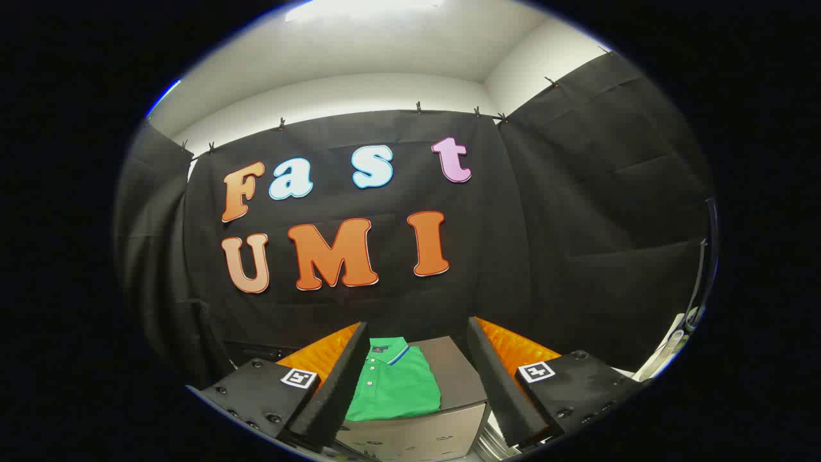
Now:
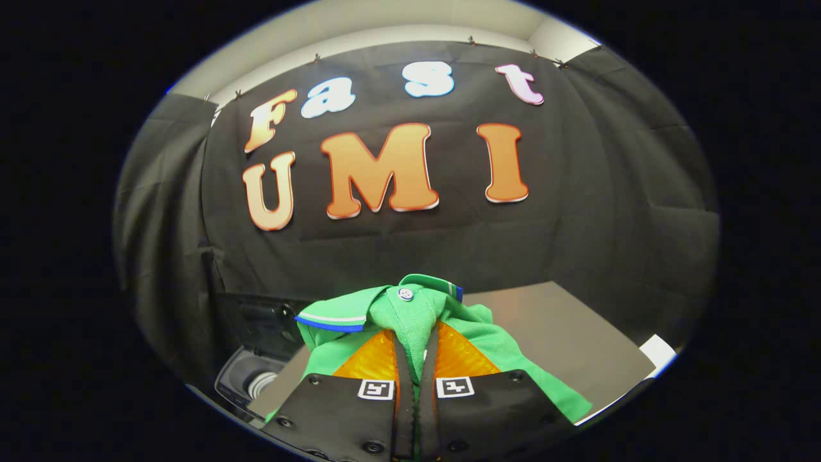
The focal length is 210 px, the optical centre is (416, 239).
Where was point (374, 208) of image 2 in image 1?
[331, 284]
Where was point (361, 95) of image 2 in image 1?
[317, 182]
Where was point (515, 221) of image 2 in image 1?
[437, 287]
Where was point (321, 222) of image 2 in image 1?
[292, 291]
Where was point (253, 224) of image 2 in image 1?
[234, 286]
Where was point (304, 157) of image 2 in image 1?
[274, 238]
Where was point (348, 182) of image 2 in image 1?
[310, 265]
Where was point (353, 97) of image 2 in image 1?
[311, 185]
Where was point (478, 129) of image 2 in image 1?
[409, 219]
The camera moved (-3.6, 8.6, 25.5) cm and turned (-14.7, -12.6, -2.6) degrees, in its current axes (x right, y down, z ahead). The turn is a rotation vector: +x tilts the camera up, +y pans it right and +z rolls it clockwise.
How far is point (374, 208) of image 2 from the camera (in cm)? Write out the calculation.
Same point in image 1: (331, 284)
Lens distortion: too large to triangulate
Depth by eye ≈ 62.4 cm
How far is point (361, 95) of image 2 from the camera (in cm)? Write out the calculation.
Same point in image 1: (317, 182)
Lens distortion: too large to triangulate
Depth by eye ≈ 57.0 cm
